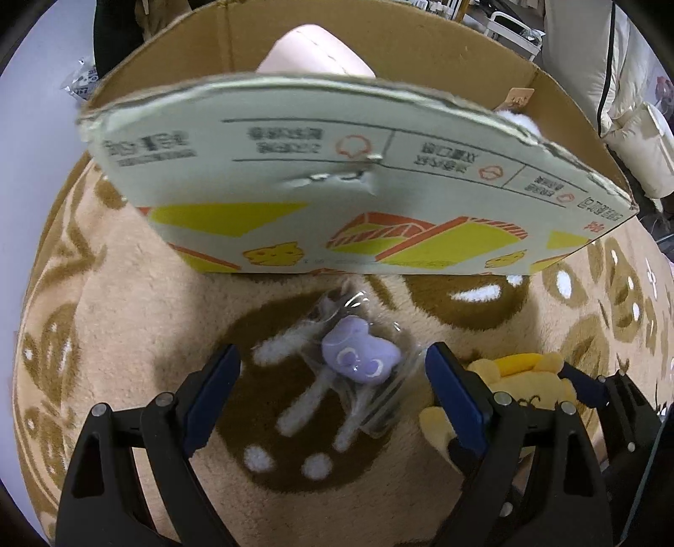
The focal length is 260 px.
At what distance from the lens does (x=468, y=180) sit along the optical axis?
0.06m

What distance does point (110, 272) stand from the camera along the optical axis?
0.13 meters

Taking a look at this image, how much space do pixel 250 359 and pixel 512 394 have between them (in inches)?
5.44

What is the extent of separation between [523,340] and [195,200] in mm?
209

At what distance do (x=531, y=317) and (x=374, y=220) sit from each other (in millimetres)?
162

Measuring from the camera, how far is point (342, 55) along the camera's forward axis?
97 mm

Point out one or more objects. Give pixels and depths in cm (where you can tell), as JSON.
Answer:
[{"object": "clear plastic bag", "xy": [360, 358]}, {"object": "pink cushion", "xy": [316, 53], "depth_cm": 9.3}, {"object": "open cardboard box", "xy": [346, 202], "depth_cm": 7.5}]

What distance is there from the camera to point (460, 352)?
0.14 meters

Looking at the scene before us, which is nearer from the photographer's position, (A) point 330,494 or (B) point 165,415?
(B) point 165,415

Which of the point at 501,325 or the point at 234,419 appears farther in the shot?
the point at 501,325

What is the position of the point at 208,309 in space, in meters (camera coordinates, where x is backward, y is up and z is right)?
(-0.132, -0.020, -0.069)

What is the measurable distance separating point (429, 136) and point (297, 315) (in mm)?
110

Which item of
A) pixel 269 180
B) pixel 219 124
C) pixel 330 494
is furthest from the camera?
pixel 330 494

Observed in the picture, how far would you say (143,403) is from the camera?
0.11 meters

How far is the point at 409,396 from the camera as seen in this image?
5.13 inches

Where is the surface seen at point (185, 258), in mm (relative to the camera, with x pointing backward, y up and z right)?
(-112, 8, -72)

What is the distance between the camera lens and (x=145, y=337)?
12.2 cm

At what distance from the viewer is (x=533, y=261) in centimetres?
12.9
